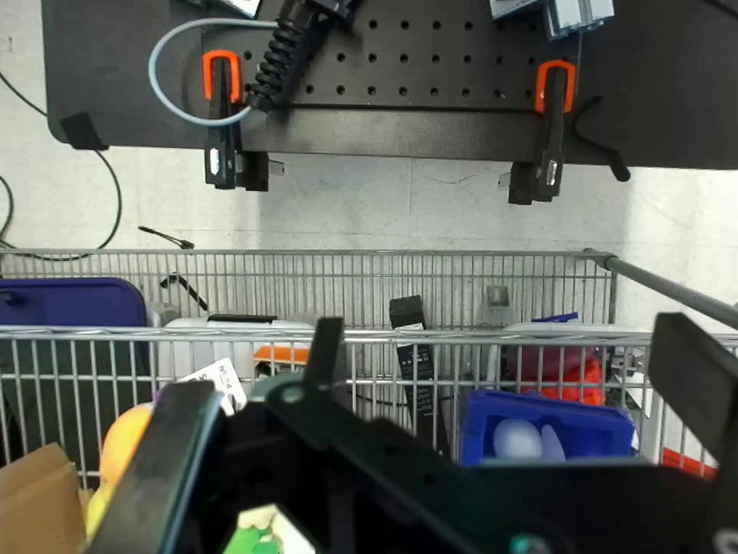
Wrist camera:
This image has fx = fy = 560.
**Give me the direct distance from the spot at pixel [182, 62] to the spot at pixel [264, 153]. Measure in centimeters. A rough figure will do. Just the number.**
11

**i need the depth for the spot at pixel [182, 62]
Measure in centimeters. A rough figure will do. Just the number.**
48

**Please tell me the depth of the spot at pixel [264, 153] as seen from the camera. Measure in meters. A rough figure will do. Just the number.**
0.54

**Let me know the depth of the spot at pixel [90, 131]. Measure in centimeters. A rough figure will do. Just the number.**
50

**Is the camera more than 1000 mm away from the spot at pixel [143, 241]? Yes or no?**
Yes

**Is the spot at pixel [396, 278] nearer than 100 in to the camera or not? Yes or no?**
Yes

